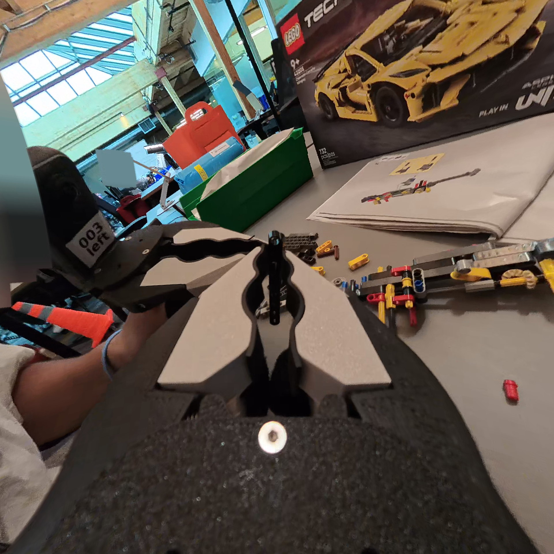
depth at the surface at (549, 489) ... 10.5 cm.
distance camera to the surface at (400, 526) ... 3.9 cm.
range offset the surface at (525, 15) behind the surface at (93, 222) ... 7.5 cm.
